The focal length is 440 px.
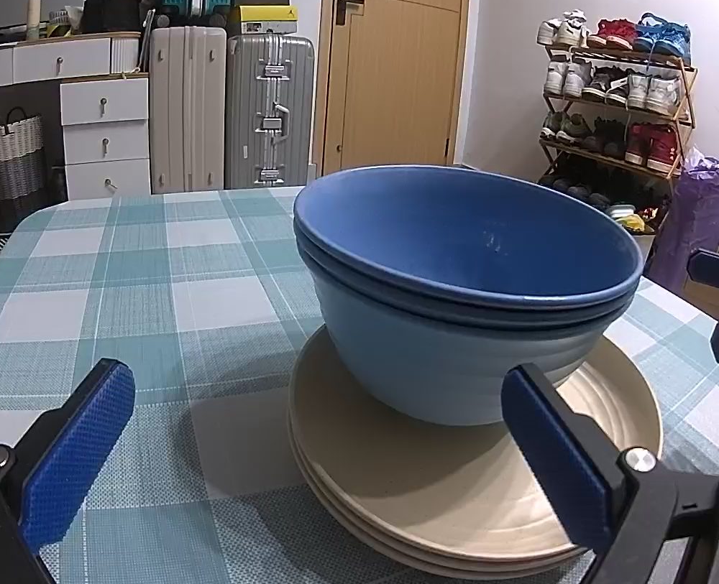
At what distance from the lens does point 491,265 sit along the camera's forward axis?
0.323 m

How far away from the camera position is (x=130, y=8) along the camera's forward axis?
145.6 cm

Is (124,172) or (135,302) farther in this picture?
(124,172)

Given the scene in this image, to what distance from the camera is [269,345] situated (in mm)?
352

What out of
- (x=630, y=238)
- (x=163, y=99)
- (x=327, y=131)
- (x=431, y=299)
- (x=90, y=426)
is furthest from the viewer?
(x=327, y=131)

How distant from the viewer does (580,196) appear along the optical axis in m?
2.084

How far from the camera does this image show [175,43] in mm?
1566

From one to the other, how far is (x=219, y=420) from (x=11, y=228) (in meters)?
2.060

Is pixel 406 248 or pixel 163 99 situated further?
pixel 163 99

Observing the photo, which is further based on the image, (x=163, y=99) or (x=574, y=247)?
(x=163, y=99)

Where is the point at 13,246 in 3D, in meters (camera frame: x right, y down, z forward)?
(-0.437, -0.043, 0.431)

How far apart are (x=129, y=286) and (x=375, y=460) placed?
0.307 m

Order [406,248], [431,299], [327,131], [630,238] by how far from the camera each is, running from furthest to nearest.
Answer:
[327,131] → [406,248] → [630,238] → [431,299]

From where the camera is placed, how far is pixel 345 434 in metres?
0.241

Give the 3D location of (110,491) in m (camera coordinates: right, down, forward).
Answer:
(-0.135, 0.119, 0.201)

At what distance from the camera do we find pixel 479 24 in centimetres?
281.3

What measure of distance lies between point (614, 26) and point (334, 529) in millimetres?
2445

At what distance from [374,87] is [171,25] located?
1520 millimetres

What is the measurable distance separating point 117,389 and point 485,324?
0.416 ft

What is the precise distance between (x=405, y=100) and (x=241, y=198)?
259.3 centimetres

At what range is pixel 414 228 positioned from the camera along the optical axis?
0.324 m

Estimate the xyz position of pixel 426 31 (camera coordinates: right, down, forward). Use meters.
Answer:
(0.512, -1.812, 2.694)

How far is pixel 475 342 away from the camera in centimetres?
16.8
